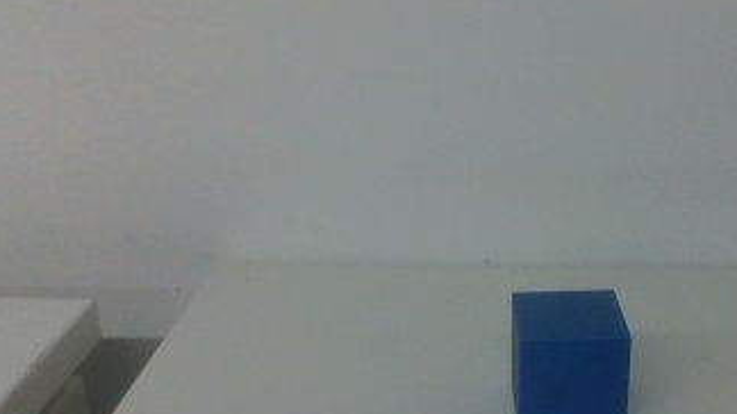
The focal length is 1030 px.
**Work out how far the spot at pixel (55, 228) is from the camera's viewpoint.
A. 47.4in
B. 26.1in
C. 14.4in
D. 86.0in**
B

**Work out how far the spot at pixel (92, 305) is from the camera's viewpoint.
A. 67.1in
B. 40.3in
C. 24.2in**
C

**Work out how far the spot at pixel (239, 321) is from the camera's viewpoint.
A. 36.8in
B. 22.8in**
B

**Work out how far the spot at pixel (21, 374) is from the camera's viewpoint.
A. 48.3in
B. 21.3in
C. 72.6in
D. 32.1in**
B

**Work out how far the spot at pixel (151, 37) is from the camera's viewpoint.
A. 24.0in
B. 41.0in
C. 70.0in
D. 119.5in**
A

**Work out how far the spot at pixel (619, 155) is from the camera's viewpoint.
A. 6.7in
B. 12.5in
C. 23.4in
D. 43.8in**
C

